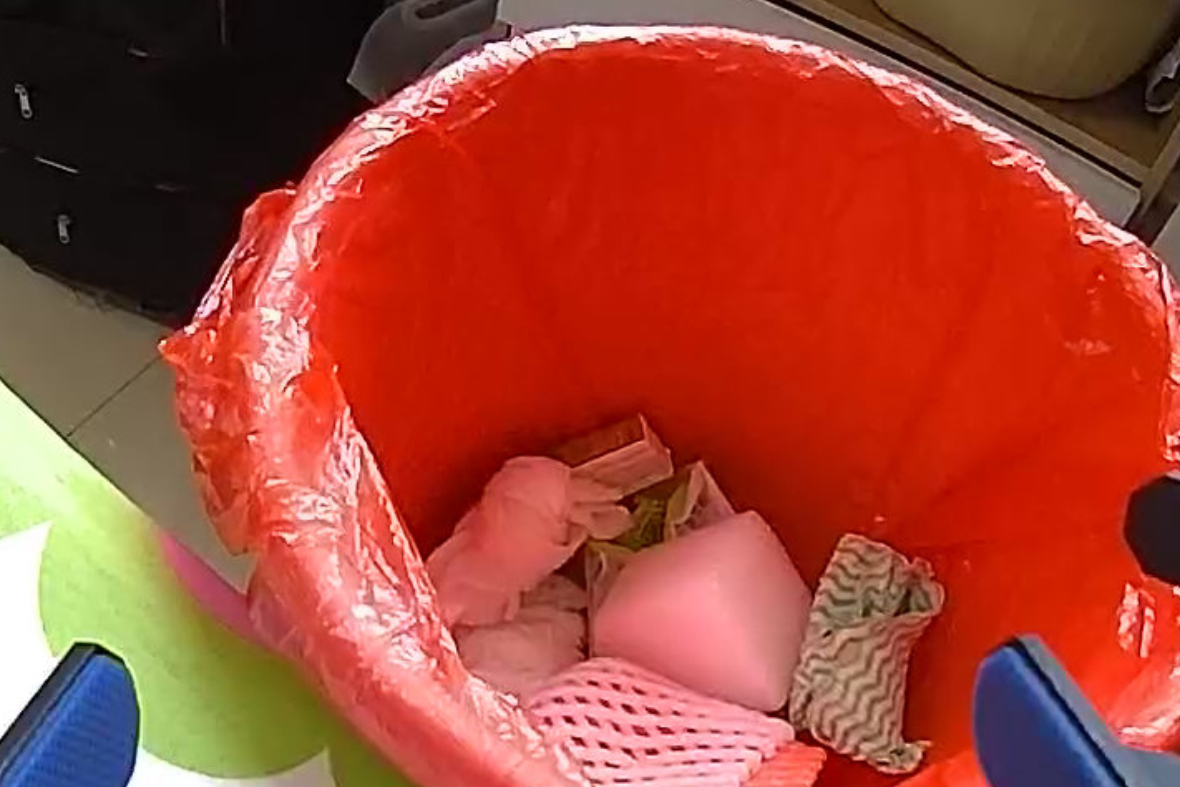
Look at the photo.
Prompt: Would the gripper, opening to 3 cm, be wide enough for the pink block at x=704, y=605?
Response: No.

Prompt: Relative to the red plastic bag at x=893, y=205, where is the wavy-patterned wrapper at x=870, y=645 along the camera's left/right, up/down and forward/back axes? Use cm. Round it.
Response: Left 0 cm, then down 15 cm, then forward 1 cm.

Prompt: Judging by the photo, is the red plastic bag at x=893, y=205 more to the left or more to the right than the pink block at x=704, y=605?
Response: Right.

Prompt: To head to the pink block at x=704, y=605, should the red plastic bag at x=893, y=205 move down or up in the image?
Response: Down.

